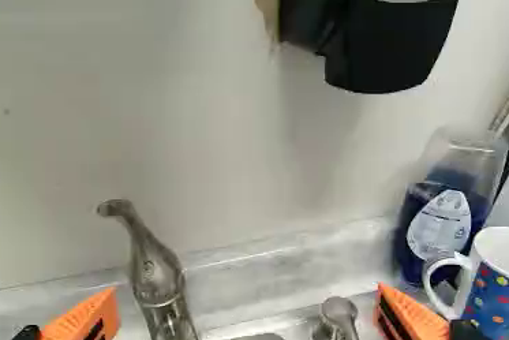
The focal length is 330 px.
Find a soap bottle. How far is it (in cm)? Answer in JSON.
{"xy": [453, 187], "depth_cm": 36.1}
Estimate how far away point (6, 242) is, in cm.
34.9
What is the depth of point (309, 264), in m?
0.46
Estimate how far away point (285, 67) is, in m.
0.32
